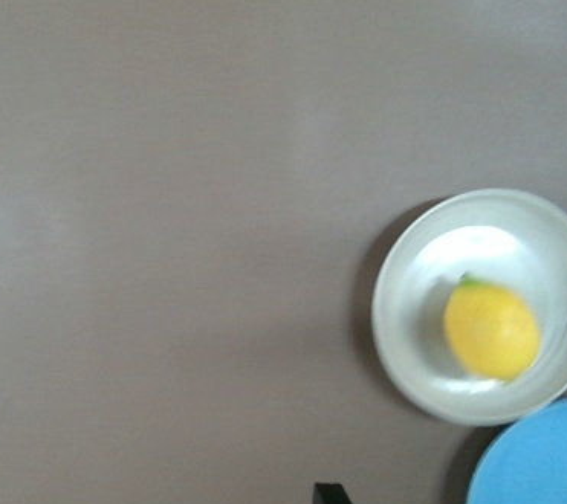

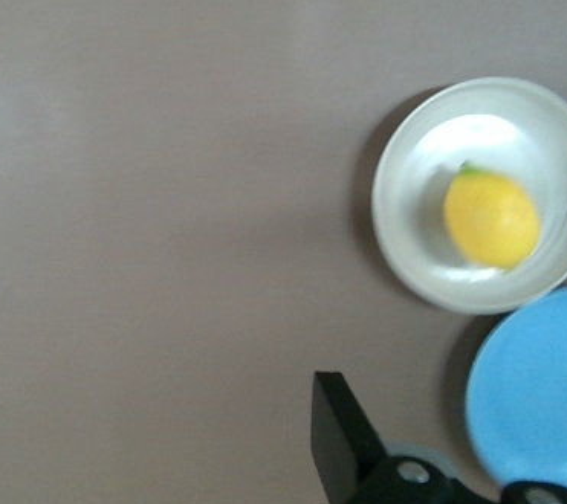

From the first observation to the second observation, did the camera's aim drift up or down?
Down.
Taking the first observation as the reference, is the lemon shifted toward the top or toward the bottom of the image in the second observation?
Toward the top.
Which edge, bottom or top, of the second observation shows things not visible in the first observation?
Bottom.
